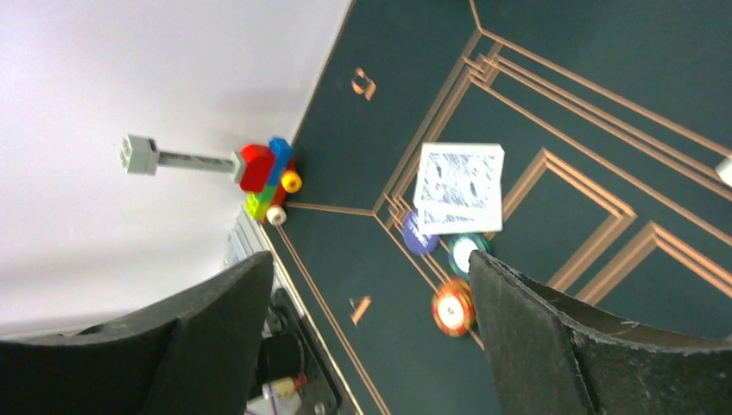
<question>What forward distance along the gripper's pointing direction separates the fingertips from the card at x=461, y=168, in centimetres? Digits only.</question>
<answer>19.0</answer>
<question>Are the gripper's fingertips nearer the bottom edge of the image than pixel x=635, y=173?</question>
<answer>yes</answer>
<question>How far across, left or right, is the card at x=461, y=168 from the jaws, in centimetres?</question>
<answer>right: 8.6</answer>
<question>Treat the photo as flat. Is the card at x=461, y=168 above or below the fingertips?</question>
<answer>above</answer>
